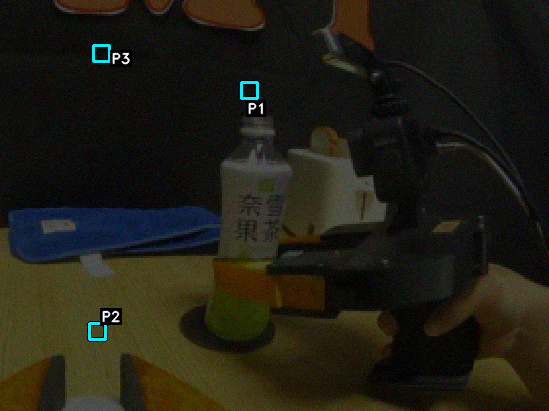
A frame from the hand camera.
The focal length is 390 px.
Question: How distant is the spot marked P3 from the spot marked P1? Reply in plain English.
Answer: Straight line: 24.5 cm.

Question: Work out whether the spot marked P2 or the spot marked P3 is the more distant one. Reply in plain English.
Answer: The spot marked P3 is the farther one.

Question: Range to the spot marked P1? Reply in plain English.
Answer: Looks like 61.0 cm.

